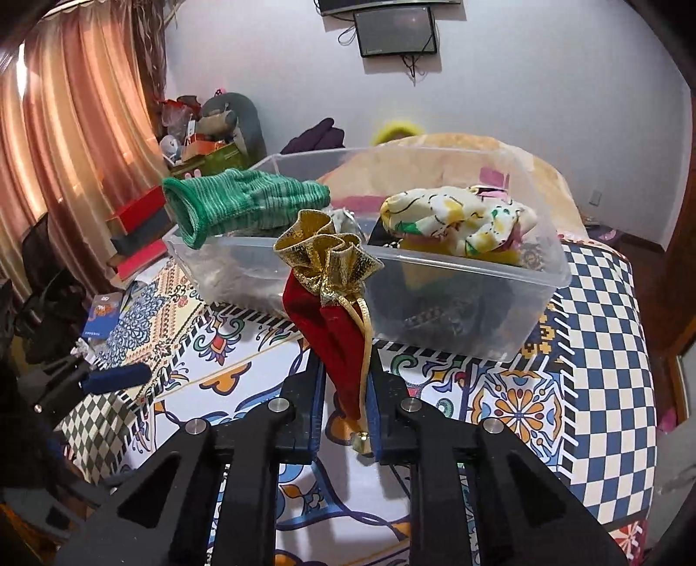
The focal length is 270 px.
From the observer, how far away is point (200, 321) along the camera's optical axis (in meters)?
0.214

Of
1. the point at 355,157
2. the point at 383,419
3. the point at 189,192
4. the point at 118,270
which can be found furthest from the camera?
the point at 118,270

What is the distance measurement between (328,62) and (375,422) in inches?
65.73

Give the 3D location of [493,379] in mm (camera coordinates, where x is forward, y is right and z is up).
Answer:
(130, 88, -52)

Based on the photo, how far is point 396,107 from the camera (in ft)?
3.960

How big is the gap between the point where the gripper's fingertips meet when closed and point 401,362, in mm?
43

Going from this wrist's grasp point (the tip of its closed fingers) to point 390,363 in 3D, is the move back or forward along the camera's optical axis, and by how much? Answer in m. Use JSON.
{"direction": "forward", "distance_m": 0.025}

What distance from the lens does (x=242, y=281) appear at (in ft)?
0.596

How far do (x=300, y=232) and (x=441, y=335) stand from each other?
3.61 inches

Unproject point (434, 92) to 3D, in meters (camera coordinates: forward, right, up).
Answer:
(1.070, 0.493, 1.029)

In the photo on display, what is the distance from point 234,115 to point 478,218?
1794mm

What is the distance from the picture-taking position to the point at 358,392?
10.1cm

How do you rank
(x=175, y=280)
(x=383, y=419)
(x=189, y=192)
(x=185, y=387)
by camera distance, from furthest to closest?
(x=175, y=280) > (x=185, y=387) > (x=189, y=192) > (x=383, y=419)

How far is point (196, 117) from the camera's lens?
1.400 m

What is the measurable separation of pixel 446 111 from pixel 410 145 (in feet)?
2.563

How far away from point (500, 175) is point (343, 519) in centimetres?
26.7

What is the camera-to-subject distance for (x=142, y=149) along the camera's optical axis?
1.210m

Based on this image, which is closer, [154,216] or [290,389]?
[290,389]

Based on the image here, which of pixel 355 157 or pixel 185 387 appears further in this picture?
pixel 355 157

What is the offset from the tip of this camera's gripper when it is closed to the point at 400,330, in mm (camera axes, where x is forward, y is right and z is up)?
(21, 33, 13)

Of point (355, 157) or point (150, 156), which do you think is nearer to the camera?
point (355, 157)

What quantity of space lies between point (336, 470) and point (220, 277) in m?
0.154

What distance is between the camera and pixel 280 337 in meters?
0.185

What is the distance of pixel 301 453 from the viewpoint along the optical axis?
0.210 feet

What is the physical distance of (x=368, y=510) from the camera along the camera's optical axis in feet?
0.313

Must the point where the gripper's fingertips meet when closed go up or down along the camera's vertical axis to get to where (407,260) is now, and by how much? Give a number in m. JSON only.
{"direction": "up", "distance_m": 0.048}

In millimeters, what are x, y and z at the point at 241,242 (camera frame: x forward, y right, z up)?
(144, -56, 26)
